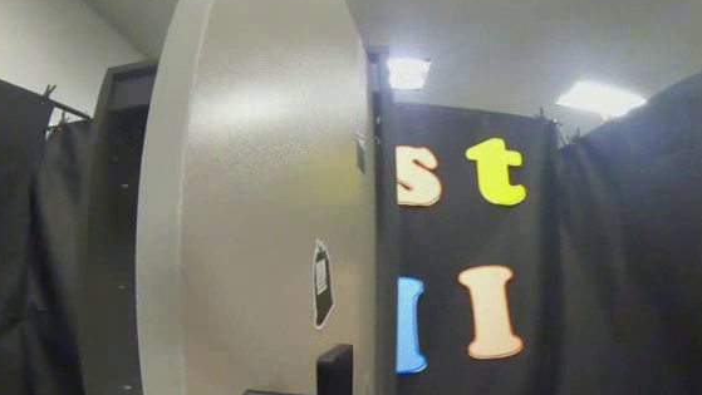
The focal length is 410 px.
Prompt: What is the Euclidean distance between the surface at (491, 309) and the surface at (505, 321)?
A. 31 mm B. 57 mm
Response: B

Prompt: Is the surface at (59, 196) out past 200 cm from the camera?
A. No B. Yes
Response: A

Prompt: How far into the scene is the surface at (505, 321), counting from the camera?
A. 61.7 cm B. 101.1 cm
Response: B

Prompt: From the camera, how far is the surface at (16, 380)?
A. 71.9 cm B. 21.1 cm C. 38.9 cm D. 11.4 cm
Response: A

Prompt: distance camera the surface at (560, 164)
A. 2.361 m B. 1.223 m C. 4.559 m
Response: B

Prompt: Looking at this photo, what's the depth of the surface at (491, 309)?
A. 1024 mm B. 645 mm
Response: A

